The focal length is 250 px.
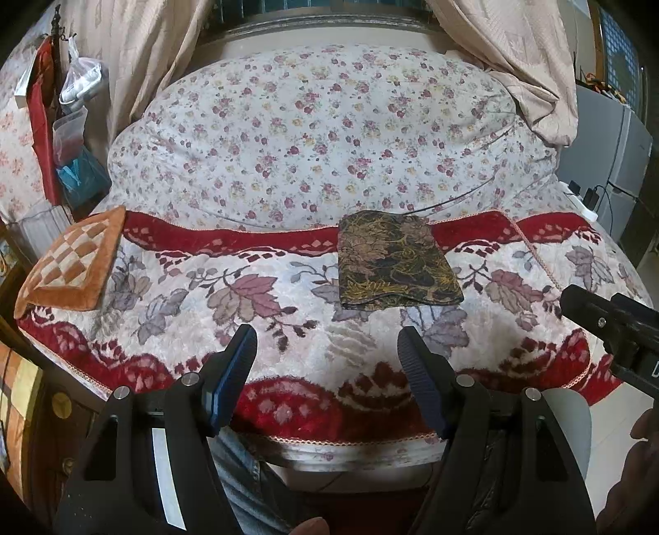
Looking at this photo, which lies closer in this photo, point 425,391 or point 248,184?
point 425,391

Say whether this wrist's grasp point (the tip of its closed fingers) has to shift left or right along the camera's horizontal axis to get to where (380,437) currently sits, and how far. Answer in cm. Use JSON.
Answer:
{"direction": "right", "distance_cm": 7.5}

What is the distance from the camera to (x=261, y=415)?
0.31 meters

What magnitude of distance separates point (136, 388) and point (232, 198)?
0.54m

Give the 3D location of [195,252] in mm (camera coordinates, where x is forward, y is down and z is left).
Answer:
(593, -45, 337)

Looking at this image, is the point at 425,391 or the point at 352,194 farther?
the point at 352,194

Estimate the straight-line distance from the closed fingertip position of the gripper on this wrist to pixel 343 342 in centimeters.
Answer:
25.5

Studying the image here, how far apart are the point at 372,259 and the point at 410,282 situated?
0.300 ft

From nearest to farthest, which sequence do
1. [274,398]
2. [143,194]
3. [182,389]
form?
[182,389] → [274,398] → [143,194]

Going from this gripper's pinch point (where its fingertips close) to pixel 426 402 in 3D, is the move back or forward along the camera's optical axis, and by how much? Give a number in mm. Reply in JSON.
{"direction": "back", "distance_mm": 50}

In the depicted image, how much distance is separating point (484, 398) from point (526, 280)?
0.53 metres

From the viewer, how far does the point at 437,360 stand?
0.09 m

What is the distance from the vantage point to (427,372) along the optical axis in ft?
0.28

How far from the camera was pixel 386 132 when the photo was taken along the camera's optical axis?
617 millimetres

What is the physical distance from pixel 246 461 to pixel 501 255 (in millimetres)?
644

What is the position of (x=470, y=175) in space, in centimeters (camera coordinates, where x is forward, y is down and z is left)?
(62.0, -27.4, -42.2)

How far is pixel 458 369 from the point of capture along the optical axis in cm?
33.0

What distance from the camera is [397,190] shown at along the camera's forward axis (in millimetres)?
637

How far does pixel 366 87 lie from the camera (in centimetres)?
55.9

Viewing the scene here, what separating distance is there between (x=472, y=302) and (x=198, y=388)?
0.47 m

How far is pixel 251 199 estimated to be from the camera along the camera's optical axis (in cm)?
65.8

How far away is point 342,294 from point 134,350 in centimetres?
40.7

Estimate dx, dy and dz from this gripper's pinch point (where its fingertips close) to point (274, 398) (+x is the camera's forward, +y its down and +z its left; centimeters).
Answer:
(19.2, 14.8, 7.3)

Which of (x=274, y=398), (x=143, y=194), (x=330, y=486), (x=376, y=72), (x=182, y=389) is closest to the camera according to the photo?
(x=182, y=389)

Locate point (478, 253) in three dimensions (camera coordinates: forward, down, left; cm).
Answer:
(53.0, -3.8, -36.3)

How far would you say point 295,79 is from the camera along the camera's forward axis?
0.56m

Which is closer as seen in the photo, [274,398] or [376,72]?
[274,398]
